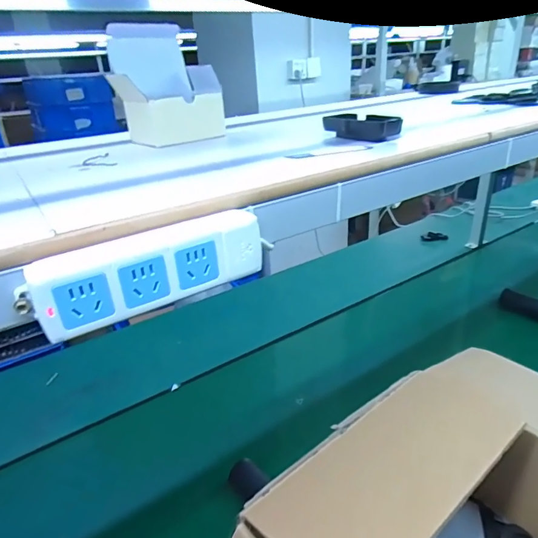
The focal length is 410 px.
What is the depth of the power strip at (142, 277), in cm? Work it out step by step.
Opposite edges: (32, 308), (259, 231)
Physical size ~ 18.1 cm
Size in the image = sqrt((259 - 32)**2 + (308 - 231)**2) = 240 px
Distance from the camera = focal length * physical size / size in the image = 410 * 18.1 / 240 = 30.9 cm
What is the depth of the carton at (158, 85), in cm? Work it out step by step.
Opposite edges: (165, 23), (165, 147)
Physical size ~ 18.8 cm
Size in the image = 147 - 23 = 124 px
Distance from the camera = focal length * physical size / size in the image = 410 * 18.8 / 124 = 62.2 cm
